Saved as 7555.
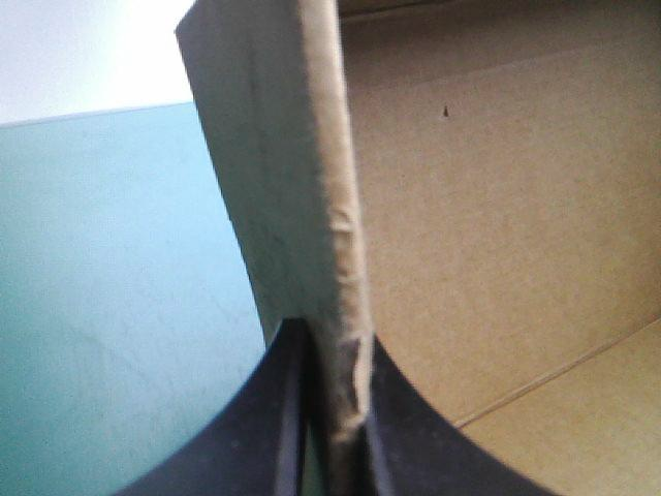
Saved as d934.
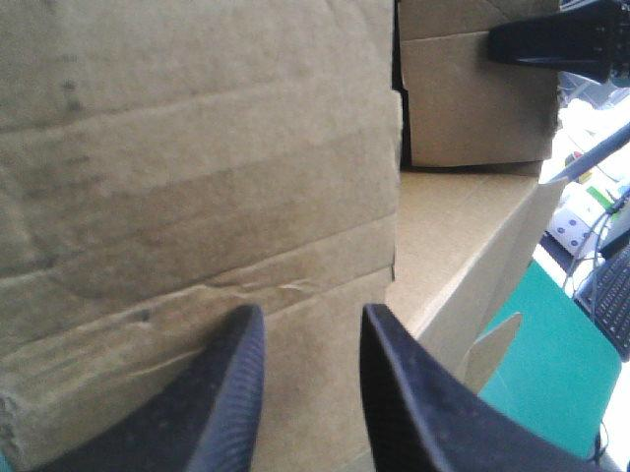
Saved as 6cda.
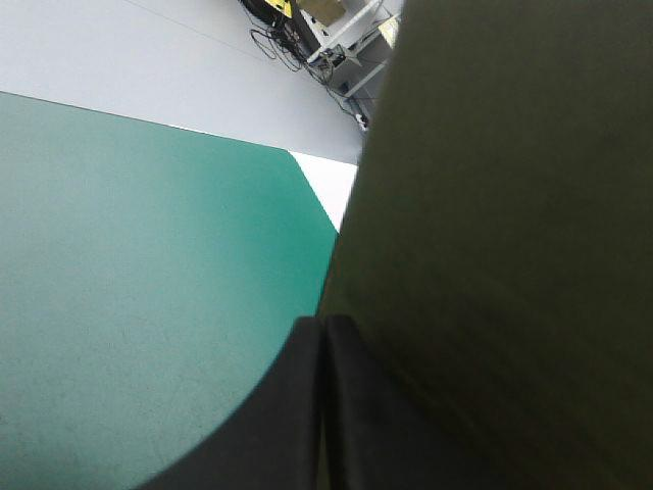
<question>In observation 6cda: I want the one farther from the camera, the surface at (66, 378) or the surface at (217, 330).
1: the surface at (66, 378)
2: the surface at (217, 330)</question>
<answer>2</answer>
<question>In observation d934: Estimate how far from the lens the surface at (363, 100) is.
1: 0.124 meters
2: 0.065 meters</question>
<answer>1</answer>
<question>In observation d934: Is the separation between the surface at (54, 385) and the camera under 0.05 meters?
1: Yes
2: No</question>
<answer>2</answer>
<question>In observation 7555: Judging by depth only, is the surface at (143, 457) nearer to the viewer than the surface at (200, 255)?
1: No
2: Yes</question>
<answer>2</answer>
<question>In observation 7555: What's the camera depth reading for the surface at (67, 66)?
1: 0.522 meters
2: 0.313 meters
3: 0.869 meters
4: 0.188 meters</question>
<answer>1</answer>
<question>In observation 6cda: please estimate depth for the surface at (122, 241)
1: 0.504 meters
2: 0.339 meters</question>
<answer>1</answer>
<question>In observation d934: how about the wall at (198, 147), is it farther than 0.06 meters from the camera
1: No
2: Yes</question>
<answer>2</answer>
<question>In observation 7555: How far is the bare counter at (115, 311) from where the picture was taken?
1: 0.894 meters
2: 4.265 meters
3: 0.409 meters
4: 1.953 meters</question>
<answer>3</answer>
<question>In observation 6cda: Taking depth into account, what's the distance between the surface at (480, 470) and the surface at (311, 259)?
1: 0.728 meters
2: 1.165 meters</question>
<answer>1</answer>
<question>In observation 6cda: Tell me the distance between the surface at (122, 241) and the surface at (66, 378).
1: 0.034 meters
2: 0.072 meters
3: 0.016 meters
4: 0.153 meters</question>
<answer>4</answer>
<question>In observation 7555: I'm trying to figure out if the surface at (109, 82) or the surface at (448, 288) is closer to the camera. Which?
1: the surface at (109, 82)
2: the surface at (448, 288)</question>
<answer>2</answer>
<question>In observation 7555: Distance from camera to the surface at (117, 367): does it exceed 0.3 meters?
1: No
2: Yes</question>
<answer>2</answer>
